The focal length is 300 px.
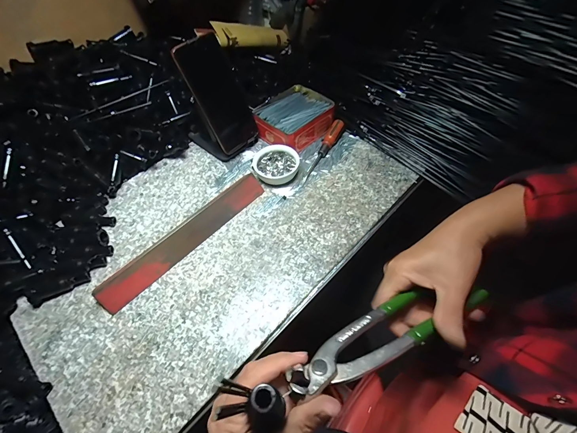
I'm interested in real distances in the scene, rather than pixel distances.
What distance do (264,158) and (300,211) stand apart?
0.392 feet

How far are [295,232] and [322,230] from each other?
38 millimetres

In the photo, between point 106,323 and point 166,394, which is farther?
point 106,323

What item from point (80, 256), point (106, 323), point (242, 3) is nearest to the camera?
point (106, 323)

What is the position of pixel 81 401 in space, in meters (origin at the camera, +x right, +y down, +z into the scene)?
(-0.215, 0.192, 0.311)

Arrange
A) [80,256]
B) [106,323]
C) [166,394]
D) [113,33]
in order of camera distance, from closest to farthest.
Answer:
[166,394]
[106,323]
[80,256]
[113,33]

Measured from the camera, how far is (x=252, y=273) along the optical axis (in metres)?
0.389

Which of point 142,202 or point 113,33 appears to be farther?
point 113,33

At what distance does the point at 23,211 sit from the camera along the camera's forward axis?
0.421 m

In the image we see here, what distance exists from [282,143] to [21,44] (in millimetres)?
470

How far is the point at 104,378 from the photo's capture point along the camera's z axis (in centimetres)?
32.3

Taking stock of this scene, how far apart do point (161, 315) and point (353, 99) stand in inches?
18.66

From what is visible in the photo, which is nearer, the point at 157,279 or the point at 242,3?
the point at 157,279

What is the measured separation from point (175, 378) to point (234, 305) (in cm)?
9.6

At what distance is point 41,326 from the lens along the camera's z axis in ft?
1.182

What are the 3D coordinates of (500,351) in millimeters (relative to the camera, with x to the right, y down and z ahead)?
(182, 116, 257)

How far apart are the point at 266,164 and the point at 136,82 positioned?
10.67 inches

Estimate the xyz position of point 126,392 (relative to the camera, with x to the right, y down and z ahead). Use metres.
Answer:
(-0.170, 0.184, 0.314)

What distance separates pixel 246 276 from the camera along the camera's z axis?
387 mm

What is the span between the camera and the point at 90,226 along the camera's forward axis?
16.88 inches

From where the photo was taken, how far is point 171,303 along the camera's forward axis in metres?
0.369

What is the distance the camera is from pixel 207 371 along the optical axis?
1.057ft

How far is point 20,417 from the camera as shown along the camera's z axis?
302 millimetres
